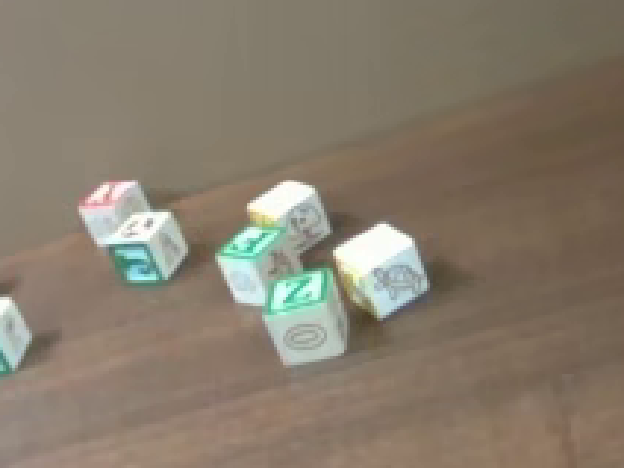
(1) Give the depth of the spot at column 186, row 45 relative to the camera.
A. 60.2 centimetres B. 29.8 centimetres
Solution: A.
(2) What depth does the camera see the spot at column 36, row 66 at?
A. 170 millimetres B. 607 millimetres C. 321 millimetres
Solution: B.
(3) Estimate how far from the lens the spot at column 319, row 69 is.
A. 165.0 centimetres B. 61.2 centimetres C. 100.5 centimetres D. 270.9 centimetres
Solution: B.
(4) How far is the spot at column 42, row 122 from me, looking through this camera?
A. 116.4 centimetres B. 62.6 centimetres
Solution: B.
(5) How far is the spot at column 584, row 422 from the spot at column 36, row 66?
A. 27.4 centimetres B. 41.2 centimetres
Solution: B.
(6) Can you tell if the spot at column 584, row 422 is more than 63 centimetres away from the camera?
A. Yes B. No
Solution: B.
